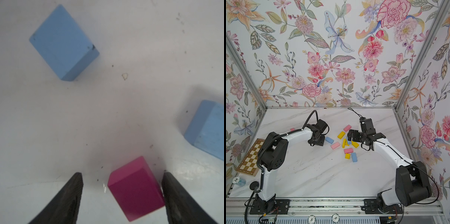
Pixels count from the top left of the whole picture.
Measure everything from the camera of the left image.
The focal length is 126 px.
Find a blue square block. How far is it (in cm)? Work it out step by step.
Location: (64, 43)
Opposite edges: (44, 60), (81, 29)
Span in the image = sqrt((81 - 44)**2 + (60 - 29)**2) = 48 px
True span ~ 2.9 cm
Depth = focal length * true span / span in the image = 126 * 2.9 / 48 = 7.6 cm
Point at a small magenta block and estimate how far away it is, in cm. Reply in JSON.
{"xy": [134, 188], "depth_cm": 8.4}
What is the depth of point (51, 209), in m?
0.062
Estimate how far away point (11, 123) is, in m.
0.101
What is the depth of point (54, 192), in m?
0.108
